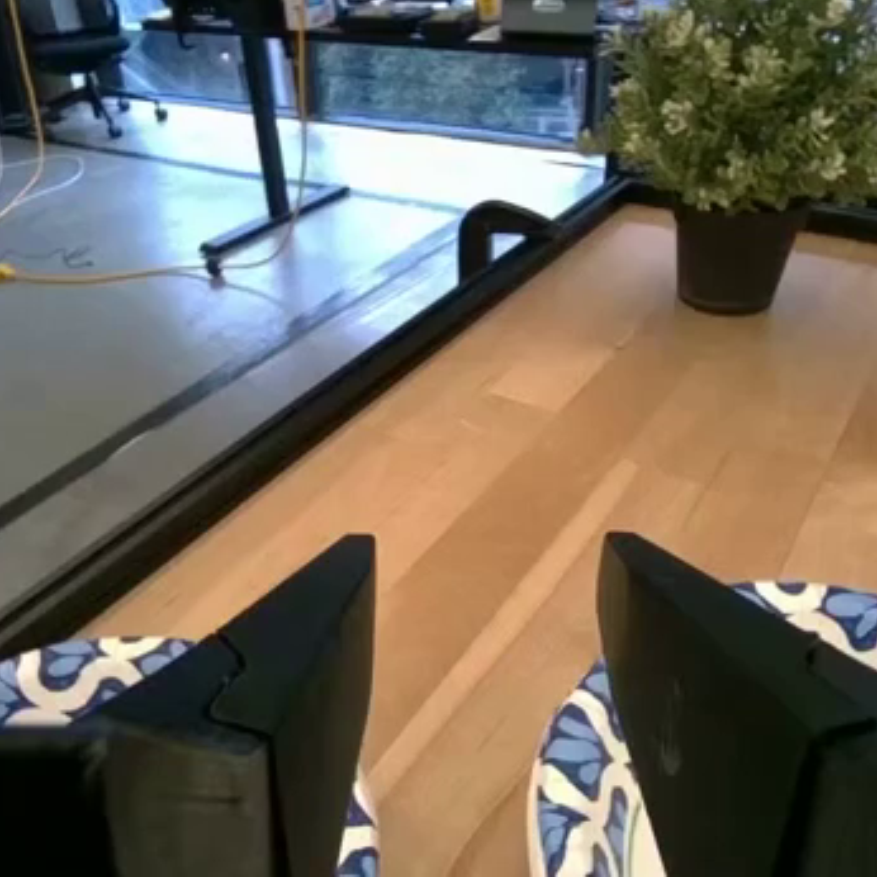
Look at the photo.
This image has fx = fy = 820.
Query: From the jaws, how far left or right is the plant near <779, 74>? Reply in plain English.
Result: I need to move sideways to line up with the plant near <779, 74>, and the move is 7.4 inches right.
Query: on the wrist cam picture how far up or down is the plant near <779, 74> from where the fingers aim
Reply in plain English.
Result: To bring the jaws onto the plant near <779, 74> vertically in the wrist view, the gripper should travel 3.4 inches up.
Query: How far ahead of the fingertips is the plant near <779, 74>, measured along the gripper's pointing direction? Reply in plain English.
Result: To be level with the plant near <779, 74>, the gripper must still advance 15.4 inches.
